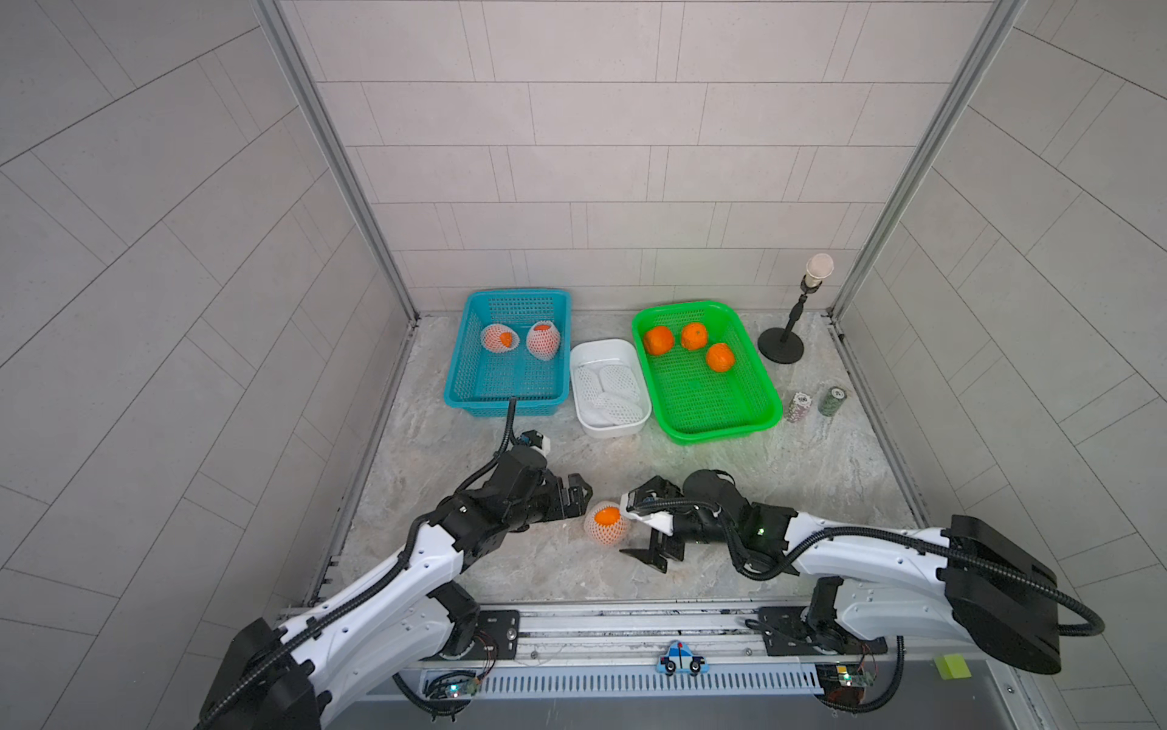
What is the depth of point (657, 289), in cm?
120.9
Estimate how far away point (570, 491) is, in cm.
71.7
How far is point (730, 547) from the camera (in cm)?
59.9
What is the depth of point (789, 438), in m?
0.984
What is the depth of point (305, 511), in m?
0.822
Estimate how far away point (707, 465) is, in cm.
94.3
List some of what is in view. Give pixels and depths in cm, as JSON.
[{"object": "netted orange middle right", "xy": [694, 336], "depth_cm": 109.6}, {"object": "netted orange near right", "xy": [659, 340], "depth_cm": 108.1}, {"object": "netted orange back left", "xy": [499, 334], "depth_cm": 107.6}, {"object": "black stand with bulb", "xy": [784, 345], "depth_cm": 113.4}, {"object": "netted orange back right", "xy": [543, 338], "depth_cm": 106.5}]
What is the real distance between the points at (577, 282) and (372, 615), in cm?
87.5
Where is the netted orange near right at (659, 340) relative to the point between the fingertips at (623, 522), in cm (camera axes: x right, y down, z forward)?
9.8, -31.7, 31.5
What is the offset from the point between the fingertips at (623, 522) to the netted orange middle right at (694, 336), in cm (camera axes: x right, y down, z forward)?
18.6, -32.8, 33.0
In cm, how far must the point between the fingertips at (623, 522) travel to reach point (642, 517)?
11.1
